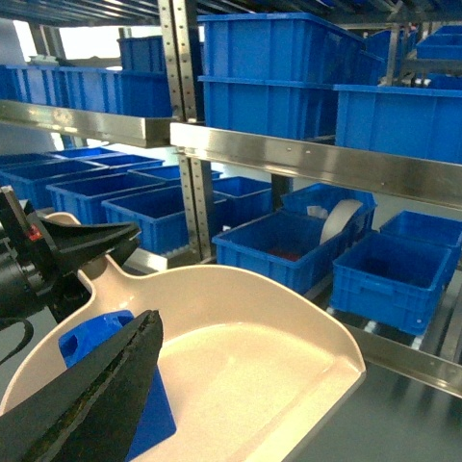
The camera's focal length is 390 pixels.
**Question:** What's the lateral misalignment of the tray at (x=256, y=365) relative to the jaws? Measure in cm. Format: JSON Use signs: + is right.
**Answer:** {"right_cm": -3.3}

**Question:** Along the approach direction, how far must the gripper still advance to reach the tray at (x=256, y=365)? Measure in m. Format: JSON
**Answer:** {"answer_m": 0.138}

